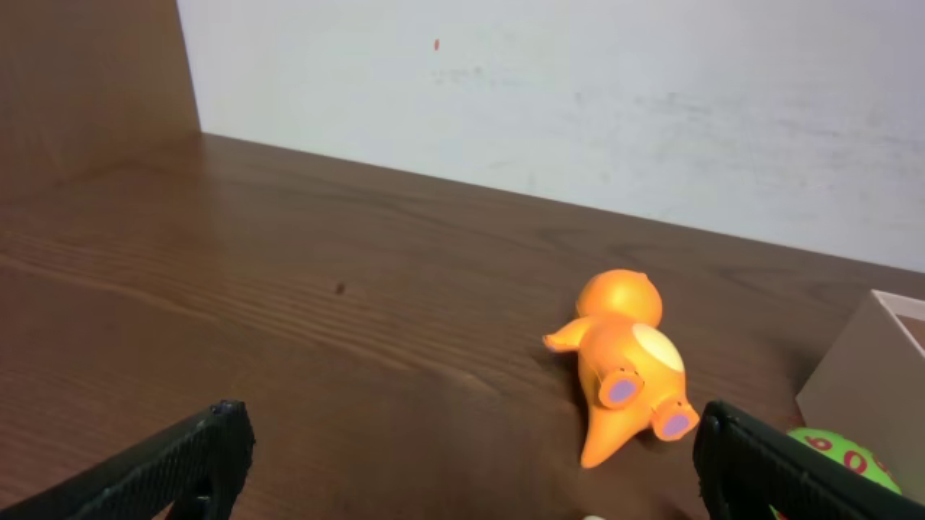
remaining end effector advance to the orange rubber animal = 0.144 m.
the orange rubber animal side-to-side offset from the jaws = 0.095 m to the right.
